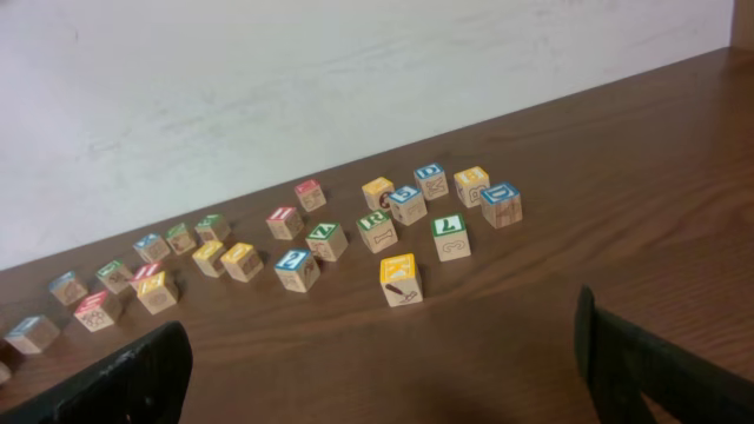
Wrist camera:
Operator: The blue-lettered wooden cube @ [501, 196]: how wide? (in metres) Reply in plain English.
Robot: About 0.038 metres.
